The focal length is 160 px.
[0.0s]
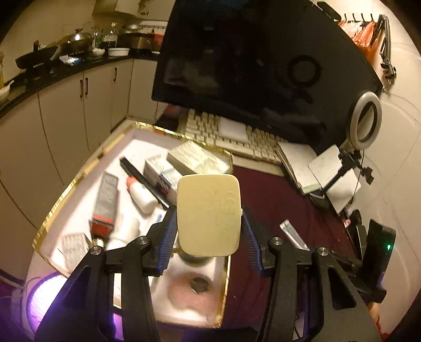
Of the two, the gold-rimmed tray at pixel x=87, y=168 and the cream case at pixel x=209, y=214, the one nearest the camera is the cream case.
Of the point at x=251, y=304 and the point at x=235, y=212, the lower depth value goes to the point at x=235, y=212.
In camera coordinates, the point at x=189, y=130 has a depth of 37 cm.
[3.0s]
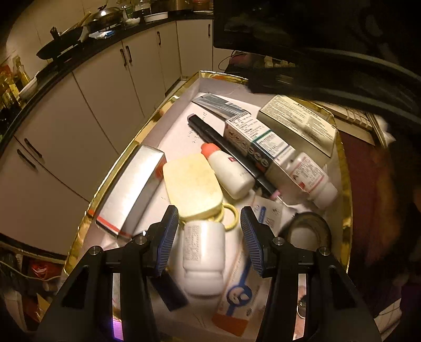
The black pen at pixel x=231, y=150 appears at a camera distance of 17 cm.
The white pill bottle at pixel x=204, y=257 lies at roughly 10 cm from the camera.
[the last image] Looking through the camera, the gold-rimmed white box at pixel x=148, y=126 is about 15 cm away.
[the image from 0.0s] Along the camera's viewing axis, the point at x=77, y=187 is 17 cm out.
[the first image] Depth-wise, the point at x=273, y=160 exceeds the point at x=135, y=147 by 11 cm.
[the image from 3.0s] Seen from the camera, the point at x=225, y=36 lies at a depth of 24 cm.
